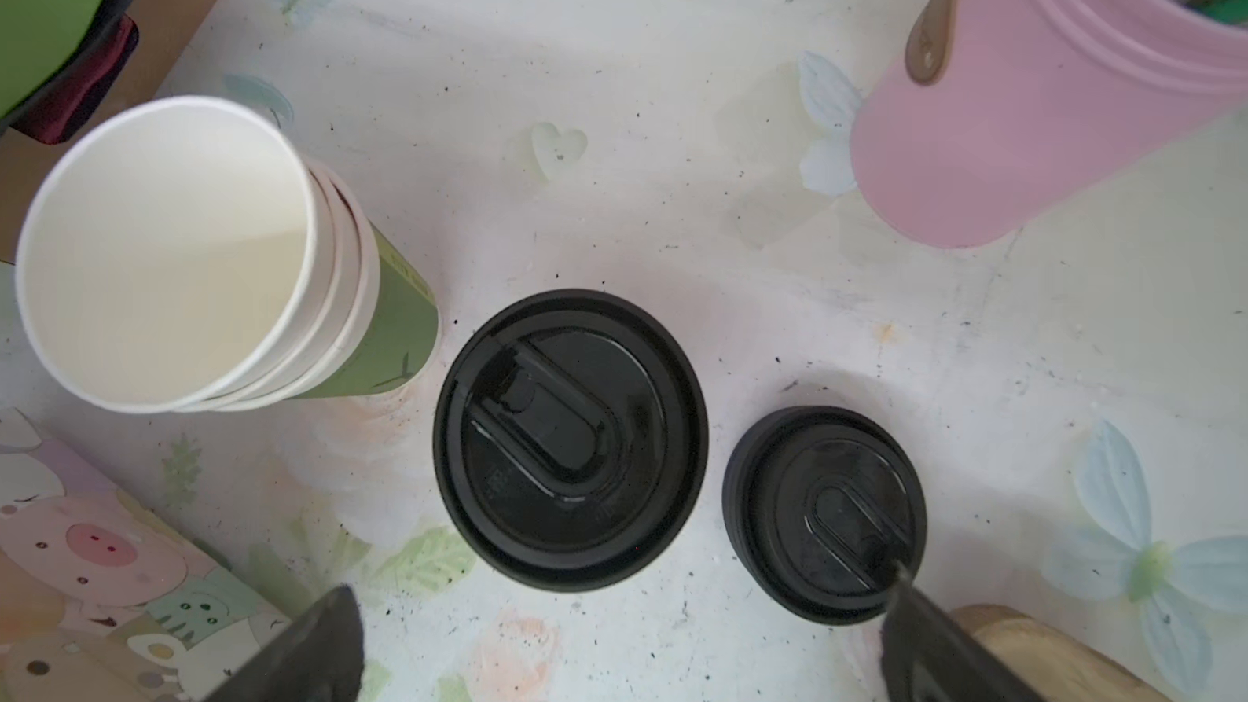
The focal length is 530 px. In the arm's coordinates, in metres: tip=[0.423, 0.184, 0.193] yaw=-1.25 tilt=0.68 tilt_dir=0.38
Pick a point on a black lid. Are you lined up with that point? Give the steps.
Black lid: pixel (570, 438)
Going straight down, the gripper lands at: (626, 547)
Error right in the picture ≈ -0.016 m
Error up in the picture ≈ 0.028 m
Picture right, in the arm's axes = (cos(yaw), sin(yaw)) = (cos(-1.25), sin(-1.25)) = (0.315, -0.949)
Picture up, in the arm's axes = (-sin(yaw), cos(yaw)) = (0.949, 0.315)
Move = error right × picture right + error up × picture up = -0.016 × (0.315, -0.949) + 0.028 × (0.949, 0.315) = (0.022, 0.024) m
Goal = tip + move = (0.423, 0.184) + (0.022, 0.024) = (0.445, 0.208) m
Length of the move = √(0.022² + 0.024²) = 0.033 m
Lined up (within 0.02 m)? 0.033 ≥ 0.02, so no
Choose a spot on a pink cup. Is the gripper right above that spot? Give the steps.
Pink cup: pixel (1088, 71)
Going straight down, the gripper lands at: (626, 547)
Error right in the picture ≈ 0.149 m
Error up in the picture ≈ 0.134 m
Picture right, in the arm's axes = (cos(yaw), sin(yaw)) = (cos(-1.25), sin(-1.25)) = (0.315, -0.949)
Picture up, in the arm's axes = (-sin(yaw), cos(yaw)) = (0.949, 0.315)
Move = error right × picture right + error up × picture up = 0.149 × (0.315, -0.949) + 0.134 × (0.949, 0.315) = (0.174, -0.099) m
Goal = tip + move = (0.423, 0.184) + (0.174, -0.099) = (0.597, 0.085) m
Length of the move = √(0.174² + (-0.099)²) = 0.200 m
Lined up (within 0.02 m)? 0.200 ≥ 0.02, so no
